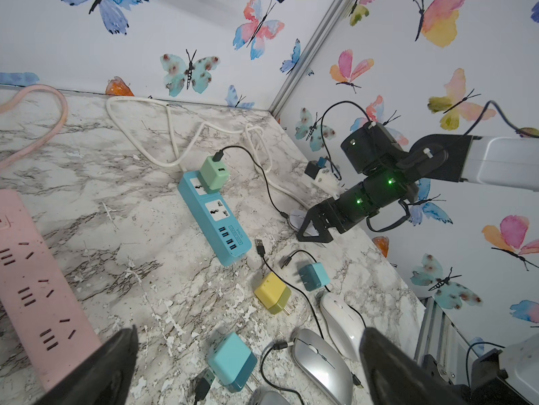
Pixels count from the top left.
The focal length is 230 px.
Operator: which way from the jaws is the teal charger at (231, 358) in the image, right or left?
Robot: left
Operator: Looking at the image, are the gripper's fingertips to the left or to the right of the blue power strip?
Robot: right
Operator: Ignoring horizontal offset, is the blue power strip down or up from the teal charger in the frame?
Robot: up
